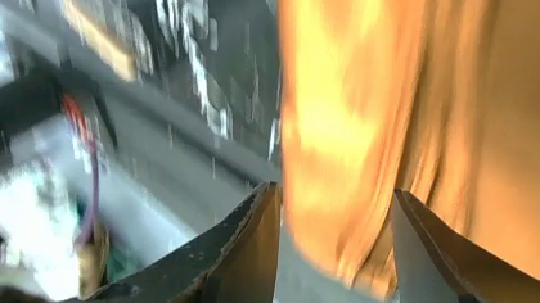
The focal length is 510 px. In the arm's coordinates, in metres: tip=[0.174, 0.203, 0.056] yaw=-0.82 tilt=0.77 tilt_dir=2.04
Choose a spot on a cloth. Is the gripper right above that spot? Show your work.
Cloth: at (509, 0)
Going straight down, the gripper lands at: (404, 138)
Gap right in the image ≈ 0.022 m
Gap up in the image ≈ 0.053 m
Image right, in the arm's axes = (cos(yaw), sin(yaw)) = (cos(-0.82), sin(-0.82)) = (0.682, -0.731)
Image up, in the arm's axes = (-sin(yaw), cos(yaw)) = (0.731, 0.682)
Move = gap right * image right + gap up * image up = 0.022 * (0.682, -0.731) + 0.053 * (0.731, 0.682) = (0.054, 0.020) m
Goal = tip + move = (0.174, 0.203) + (0.054, 0.020) = (0.228, 0.223) m
Length of the move = sqrt(0.054^2 + 0.020^2) = 0.058 m
Lined up (within 0.02 m)? 0.058 >= 0.02, so no
